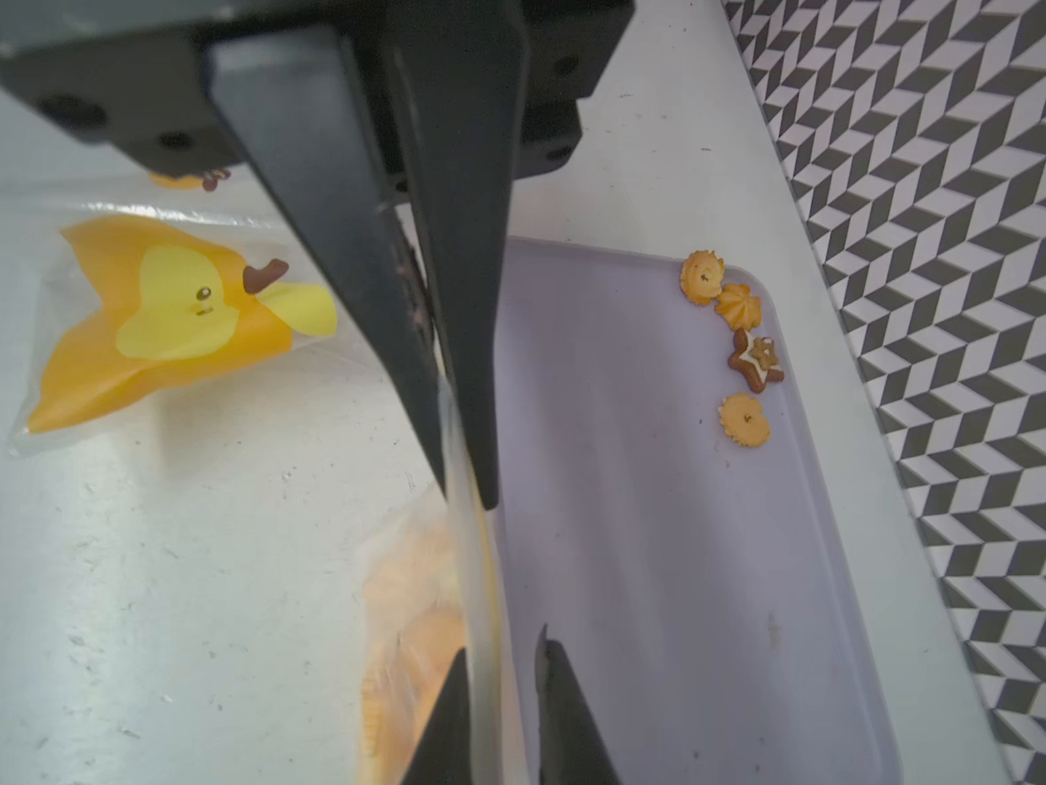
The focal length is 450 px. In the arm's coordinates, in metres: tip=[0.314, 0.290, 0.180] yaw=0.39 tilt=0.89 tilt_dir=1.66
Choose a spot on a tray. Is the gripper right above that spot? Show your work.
Tray: at (673, 590)
Where the gripper would land: (361, 626)
Error right in the picture ~ 0.212 m
Error up in the picture ~ 0.021 m
Picture right, in the arm's axes = (cos(yaw), sin(yaw)) = (cos(0.39), sin(0.39)) = (0.925, 0.380)
Picture up, in the arm's axes = (-sin(yaw), cos(yaw)) = (-0.380, 0.925)
Move = error right * picture right + error up * picture up = 0.212 * (0.925, 0.380) + 0.021 * (-0.380, 0.925) = (0.188, 0.100) m
Target = tip + move = (0.314, 0.290) + (0.188, 0.100) = (0.502, 0.390) m
Length of the move = sqrt(0.188**2 + 0.100**2) = 0.213 m
Lined up (within 0.02 m)? 0.213 >= 0.02, so no
